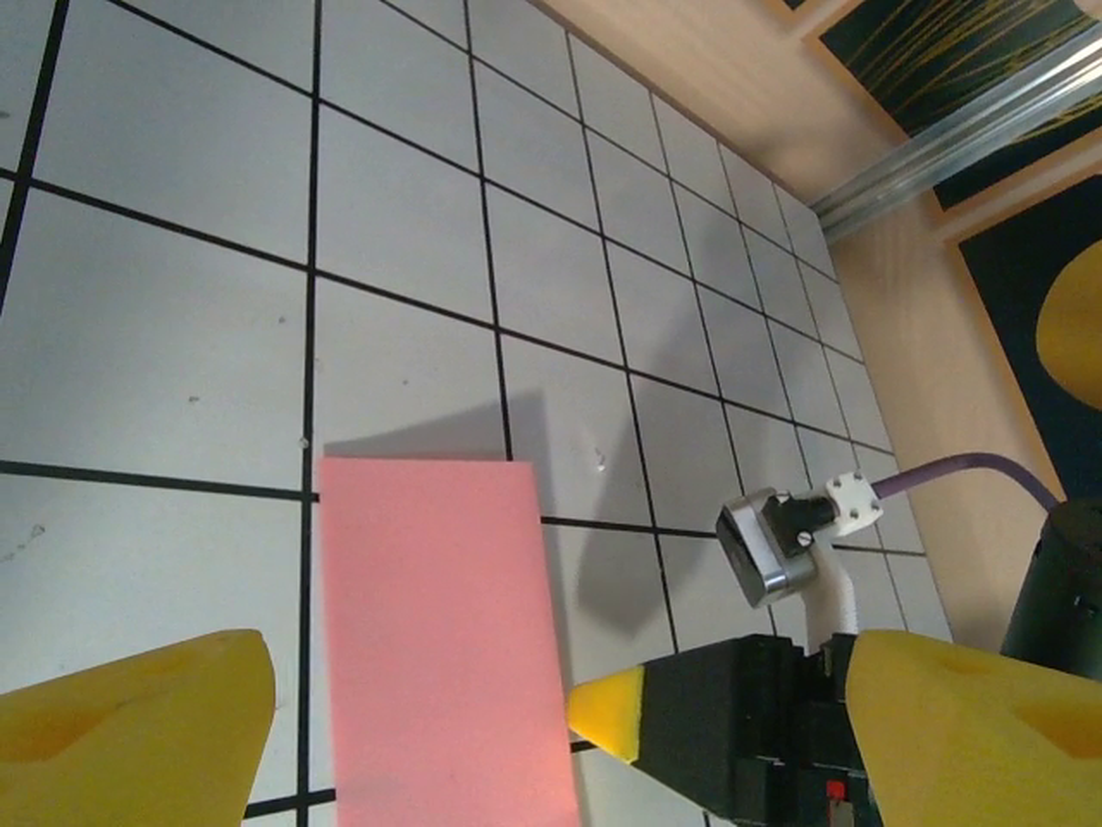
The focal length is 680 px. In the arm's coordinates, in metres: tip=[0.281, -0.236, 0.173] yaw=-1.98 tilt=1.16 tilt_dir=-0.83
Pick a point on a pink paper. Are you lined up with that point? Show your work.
Pink paper: at (445, 684)
Where the gripper would land if lowered vertically: (178, 741)
Error right in the image ≈ 0.089 m
Error up in the image ≈ 0.026 m
Image right, in the arm's axes = (cos(yaw), sin(yaw)) = (cos(-1.98), sin(-1.98)) = (-0.398, -0.917)
Image up, in the arm's axes = (-sin(yaw), cos(yaw)) = (0.917, -0.398)
Move = error right * image right + error up * image up = 0.089 * (-0.398, -0.917) + 0.026 * (0.917, -0.398) = (-0.012, -0.092) m
Goal = tip + move = (0.281, -0.236) + (-0.012, -0.092) = (0.269, -0.328) m
Length of the move = sqrt((-0.012)^2 + (-0.092)^2) = 0.093 m
Lined up (within 0.02 m)? 0.093 >= 0.02, so no
